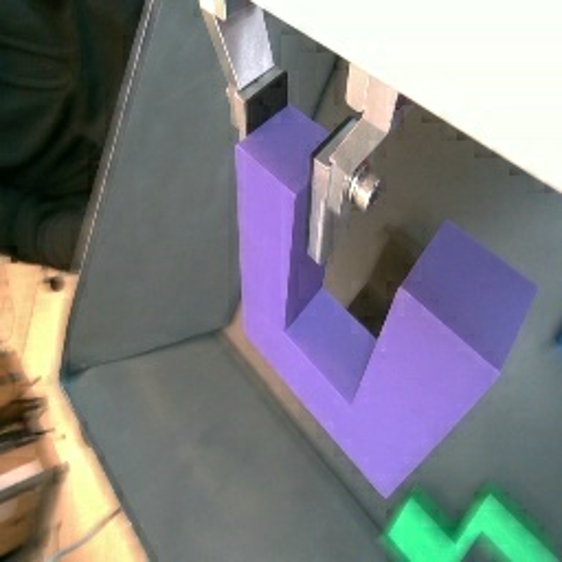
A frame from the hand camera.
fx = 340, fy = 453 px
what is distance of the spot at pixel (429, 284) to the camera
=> 0.101 m
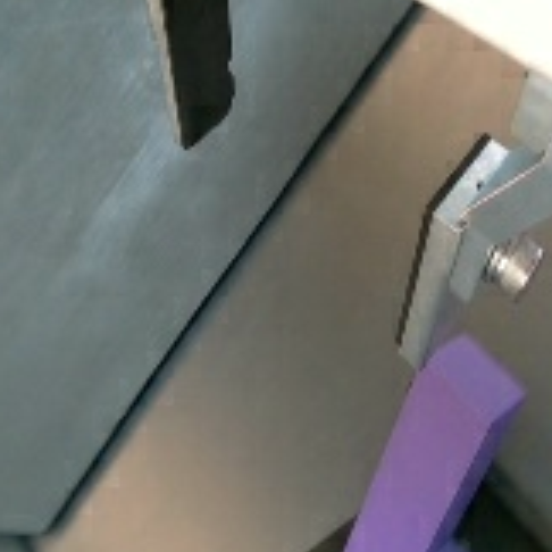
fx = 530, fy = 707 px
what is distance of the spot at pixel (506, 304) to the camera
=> 0.284 m
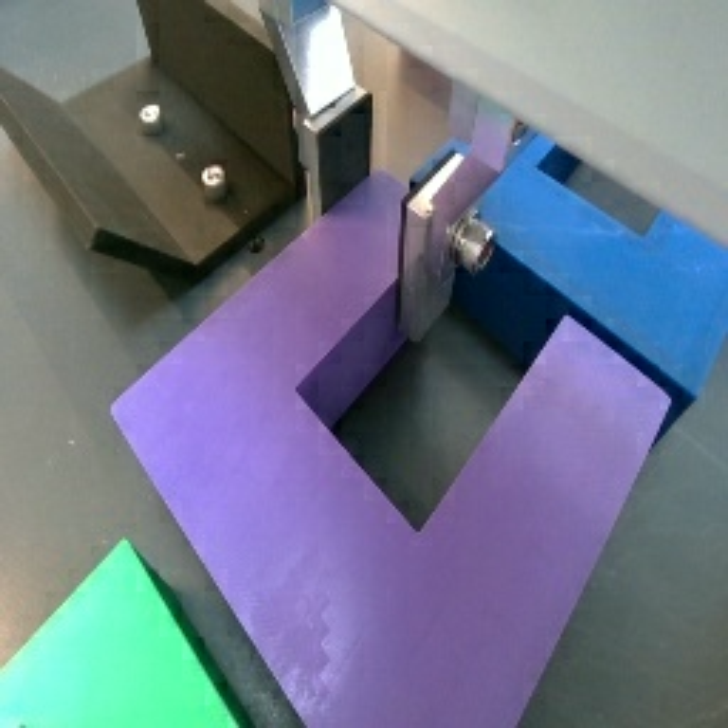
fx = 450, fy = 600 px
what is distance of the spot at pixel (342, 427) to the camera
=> 0.146 m
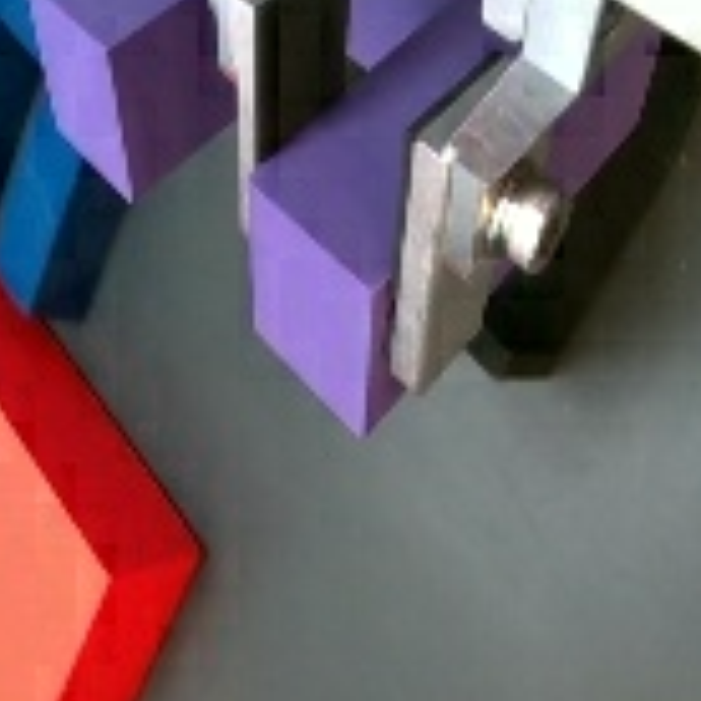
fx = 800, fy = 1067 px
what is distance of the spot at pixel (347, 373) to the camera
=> 0.150 m
